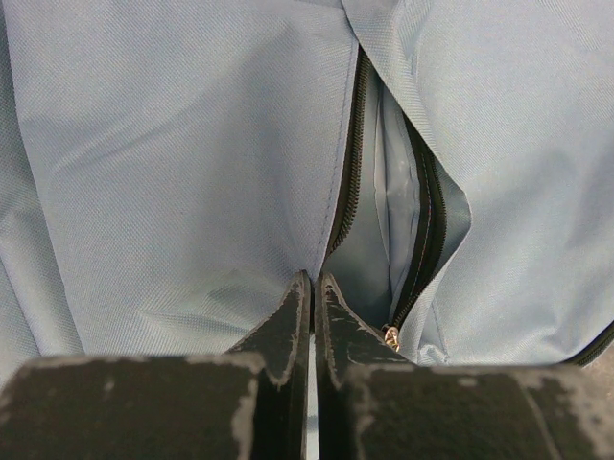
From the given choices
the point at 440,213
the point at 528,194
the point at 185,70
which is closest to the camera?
the point at 185,70

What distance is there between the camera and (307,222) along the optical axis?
0.209m

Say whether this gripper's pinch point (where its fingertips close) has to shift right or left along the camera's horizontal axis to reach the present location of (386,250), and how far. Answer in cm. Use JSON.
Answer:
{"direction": "right", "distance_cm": 4.5}

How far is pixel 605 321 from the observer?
0.924ft

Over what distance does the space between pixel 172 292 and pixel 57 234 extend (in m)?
0.061

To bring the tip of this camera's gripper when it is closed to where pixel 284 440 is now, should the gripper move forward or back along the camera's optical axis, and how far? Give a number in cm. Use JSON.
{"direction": "back", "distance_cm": 9.3}

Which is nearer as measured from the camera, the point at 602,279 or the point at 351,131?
the point at 351,131

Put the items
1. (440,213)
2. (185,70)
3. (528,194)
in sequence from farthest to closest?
(528,194) → (440,213) → (185,70)

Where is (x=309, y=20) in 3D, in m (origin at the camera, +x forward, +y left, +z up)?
(0.202, -0.001, 0.102)

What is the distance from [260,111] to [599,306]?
264mm

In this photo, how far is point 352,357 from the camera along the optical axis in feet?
0.253

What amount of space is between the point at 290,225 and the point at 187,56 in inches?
3.71

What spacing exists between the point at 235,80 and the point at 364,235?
109mm

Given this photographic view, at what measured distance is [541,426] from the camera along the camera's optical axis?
29 millimetres

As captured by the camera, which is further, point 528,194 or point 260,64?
point 528,194

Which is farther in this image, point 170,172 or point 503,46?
point 503,46

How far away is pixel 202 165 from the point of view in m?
0.206

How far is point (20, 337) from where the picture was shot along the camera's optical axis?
0.220 meters

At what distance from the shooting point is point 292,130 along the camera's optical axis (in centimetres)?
20.8

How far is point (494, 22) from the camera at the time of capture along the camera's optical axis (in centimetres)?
23.9

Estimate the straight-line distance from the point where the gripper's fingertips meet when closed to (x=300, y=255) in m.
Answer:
0.064

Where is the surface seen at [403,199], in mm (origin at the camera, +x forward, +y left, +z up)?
(240, -56, 18)

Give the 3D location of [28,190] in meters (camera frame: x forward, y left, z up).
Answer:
(0.207, 0.138, 0.020)

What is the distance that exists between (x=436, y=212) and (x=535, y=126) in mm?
95

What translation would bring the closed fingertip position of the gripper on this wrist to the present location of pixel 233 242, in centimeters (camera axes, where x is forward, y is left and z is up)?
(6.8, 4.1, 1.2)

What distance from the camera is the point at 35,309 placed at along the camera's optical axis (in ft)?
0.703
